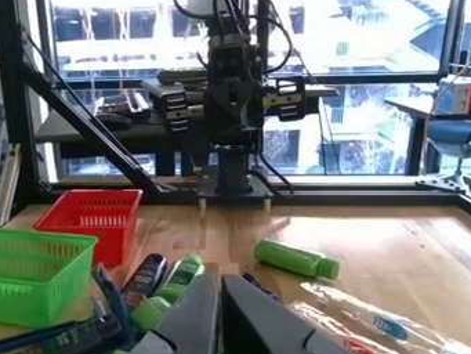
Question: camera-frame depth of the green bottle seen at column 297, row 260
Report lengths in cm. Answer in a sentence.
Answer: The green bottle seen at column 297, row 260 sits 51.3 centimetres from the camera.

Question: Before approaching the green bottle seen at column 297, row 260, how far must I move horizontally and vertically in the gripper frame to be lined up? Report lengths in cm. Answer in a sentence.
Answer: To center the green bottle seen at column 297, row 260 on the tool axis, the gripper moves 12.0 centimetres right and 17.7 centimetres down.

